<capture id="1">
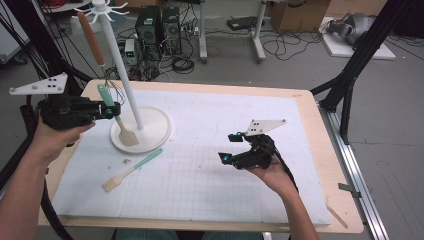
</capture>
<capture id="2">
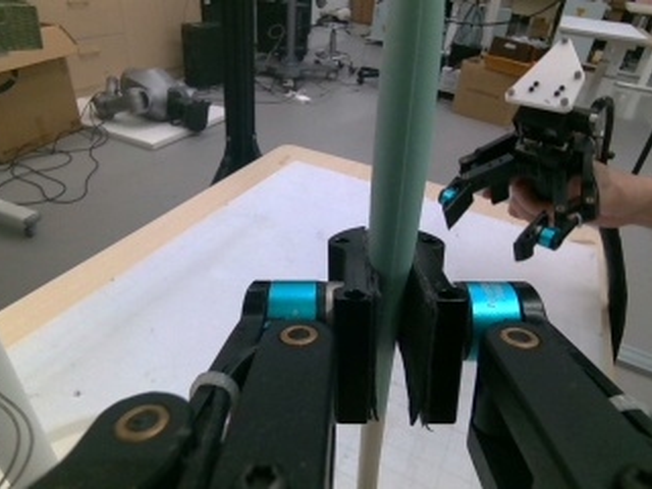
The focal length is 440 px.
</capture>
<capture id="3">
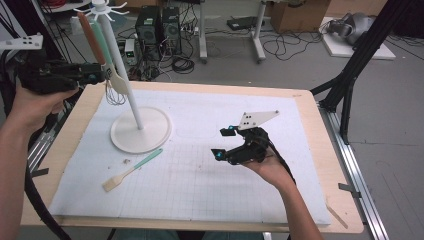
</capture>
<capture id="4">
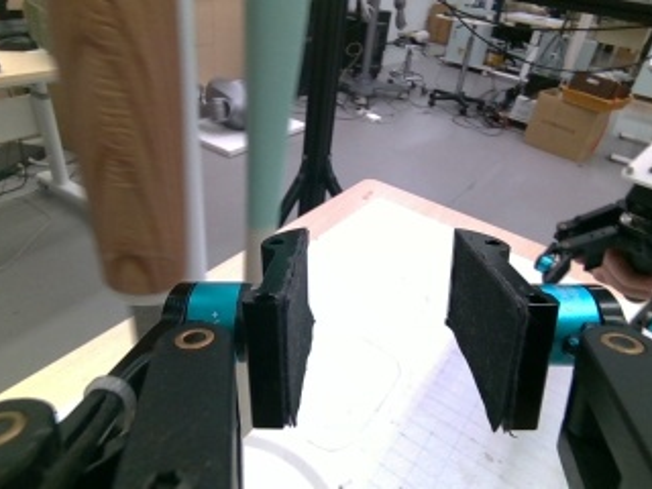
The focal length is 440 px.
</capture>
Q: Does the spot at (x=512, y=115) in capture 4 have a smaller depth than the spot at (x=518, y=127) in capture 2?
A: Nope.
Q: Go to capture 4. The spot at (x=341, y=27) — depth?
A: 1.414 meters.
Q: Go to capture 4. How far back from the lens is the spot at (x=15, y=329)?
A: 1.300 meters.
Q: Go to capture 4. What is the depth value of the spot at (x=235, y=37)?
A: 3.129 meters.
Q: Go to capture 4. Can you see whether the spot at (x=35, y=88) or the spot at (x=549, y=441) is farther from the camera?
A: The spot at (x=35, y=88).
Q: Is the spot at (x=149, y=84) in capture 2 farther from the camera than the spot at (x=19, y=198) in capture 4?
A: Yep.
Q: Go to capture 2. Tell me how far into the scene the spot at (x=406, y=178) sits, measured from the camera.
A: 0.083 meters.
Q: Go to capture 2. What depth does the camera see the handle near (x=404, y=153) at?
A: 0.081 meters.
